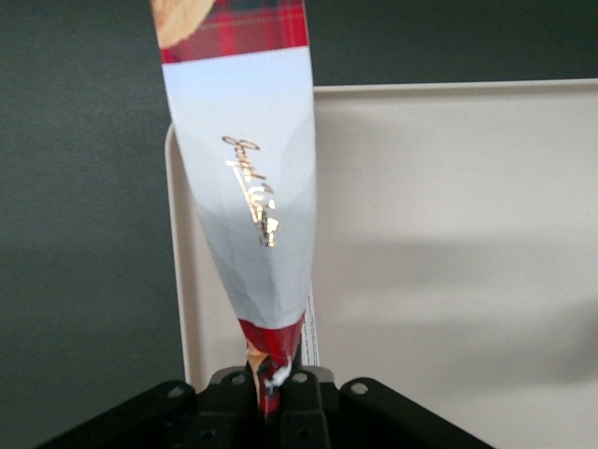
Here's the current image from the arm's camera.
- straight-line distance point (92, 155) to point (552, 103) (centimeters): 29.4
- point (411, 17) range from camera (centimeters): 22.5
- point (90, 393) depth value (centimeters): 23.4
- farther one between point (214, 431) and point (94, 137): point (94, 137)
- point (552, 103) z distance from camera (centimeters): 23.5
